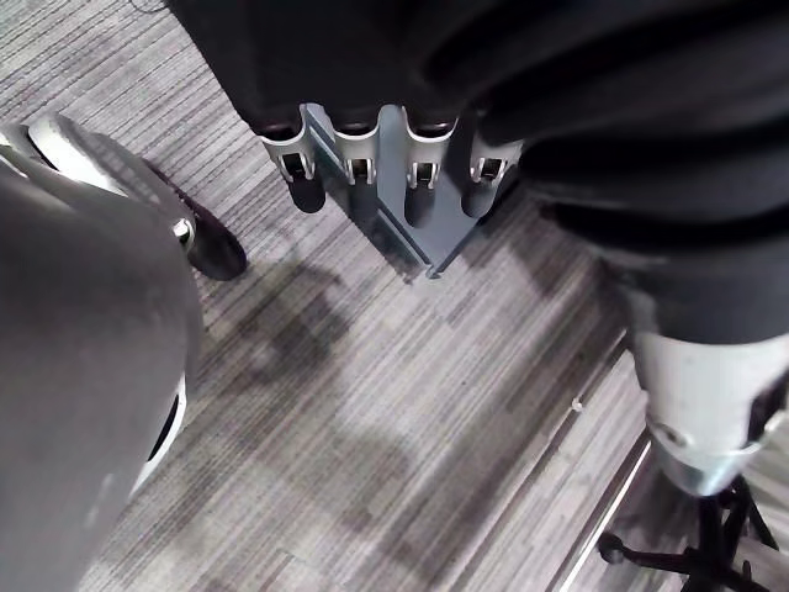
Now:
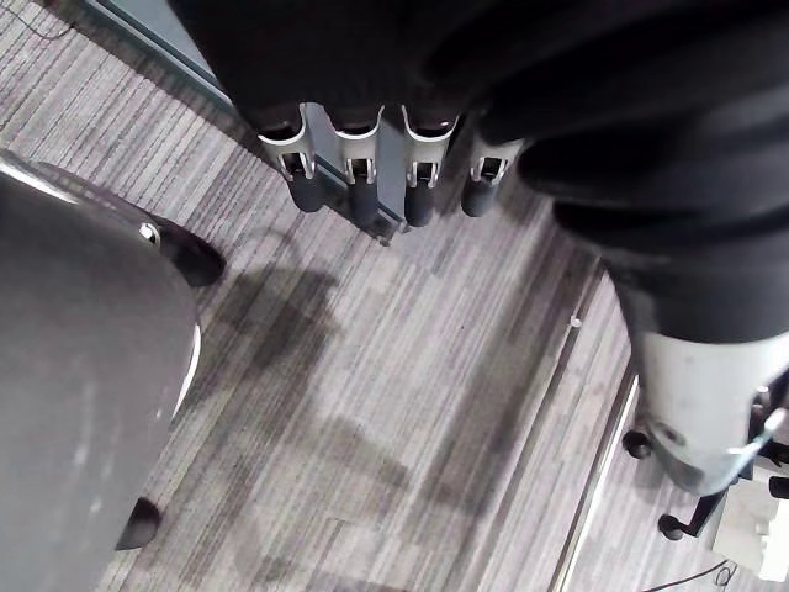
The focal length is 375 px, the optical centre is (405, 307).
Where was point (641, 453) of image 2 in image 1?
[613, 558]
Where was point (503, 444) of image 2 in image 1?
[476, 515]
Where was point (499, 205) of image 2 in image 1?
[527, 270]
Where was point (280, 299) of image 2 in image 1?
[291, 311]
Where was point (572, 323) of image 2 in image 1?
[574, 406]
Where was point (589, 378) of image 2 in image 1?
[579, 466]
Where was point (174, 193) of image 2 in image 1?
[219, 184]
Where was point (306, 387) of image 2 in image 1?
[293, 406]
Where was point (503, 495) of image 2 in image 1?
[463, 568]
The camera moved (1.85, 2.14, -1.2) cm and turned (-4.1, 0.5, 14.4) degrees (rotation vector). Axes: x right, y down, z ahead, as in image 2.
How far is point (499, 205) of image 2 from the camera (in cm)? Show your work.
Match in image 1: (527, 270)
Lens distortion: small
Without the rotation = (527, 270) rotated by (4.1, -0.5, -14.4) degrees = (508, 214)
Shift in x = 508 - 499 = 9 px, too small to triangulate
Depth ≈ 72.5 cm
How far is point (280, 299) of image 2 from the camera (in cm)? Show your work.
Match in image 1: (291, 311)
Lens distortion: small
Without the rotation = (291, 311) rotated by (4.1, -0.5, -14.4) degrees = (289, 313)
Shift in y = 313 - 299 = 14 px
Pixels from centre = 313 - 307 = 6 px
Depth = (focal length × move down - pixels from centre × move ahead) / shift = (375 × 2.14 - 6 × (-1.2)) / 14 = (802.5 - (-7.2)) / 14 = 809.7 / 14 = 57.8 cm
